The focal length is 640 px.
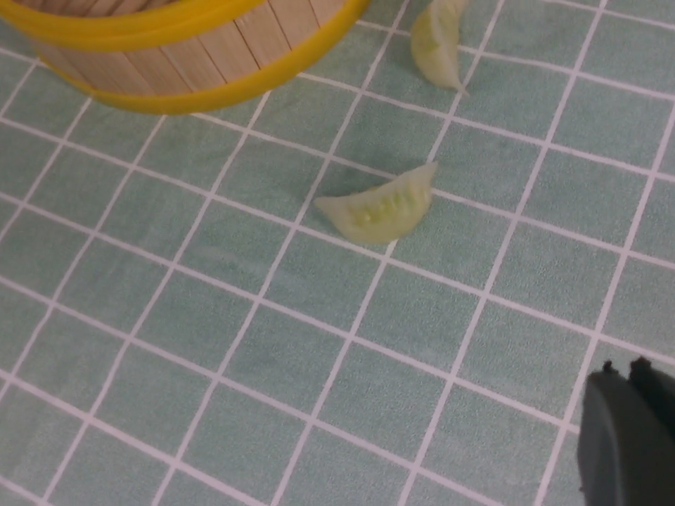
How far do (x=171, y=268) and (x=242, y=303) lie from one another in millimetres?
42

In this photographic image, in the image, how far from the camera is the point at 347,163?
31.8cm

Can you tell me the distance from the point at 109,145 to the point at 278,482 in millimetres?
201

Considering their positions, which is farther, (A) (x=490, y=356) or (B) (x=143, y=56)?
(B) (x=143, y=56)

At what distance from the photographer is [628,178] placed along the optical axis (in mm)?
284

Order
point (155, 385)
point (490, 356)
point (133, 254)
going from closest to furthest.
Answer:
point (490, 356), point (155, 385), point (133, 254)

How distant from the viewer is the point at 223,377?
0.292m

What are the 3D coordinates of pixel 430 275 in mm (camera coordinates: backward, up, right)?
(-288, -10, 42)

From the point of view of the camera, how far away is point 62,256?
13.17 inches

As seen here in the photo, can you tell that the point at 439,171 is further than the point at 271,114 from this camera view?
No

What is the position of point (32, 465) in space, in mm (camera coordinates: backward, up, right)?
(-297, -97, -138)

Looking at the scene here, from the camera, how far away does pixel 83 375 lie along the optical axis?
1.010 ft

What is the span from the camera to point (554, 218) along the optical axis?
285mm

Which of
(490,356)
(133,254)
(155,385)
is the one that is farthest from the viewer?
(133,254)

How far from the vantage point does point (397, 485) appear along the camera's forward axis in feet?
0.846

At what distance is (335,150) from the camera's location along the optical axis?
1.058 feet

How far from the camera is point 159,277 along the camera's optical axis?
0.318 meters

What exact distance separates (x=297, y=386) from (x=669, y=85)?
0.223 metres

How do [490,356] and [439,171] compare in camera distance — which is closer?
[490,356]

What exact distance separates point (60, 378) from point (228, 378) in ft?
0.276

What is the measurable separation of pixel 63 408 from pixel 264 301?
0.105m

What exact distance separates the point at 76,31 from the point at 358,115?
13.4 cm

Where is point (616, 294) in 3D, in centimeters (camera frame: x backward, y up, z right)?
(-26.6, -1.8, 11.9)
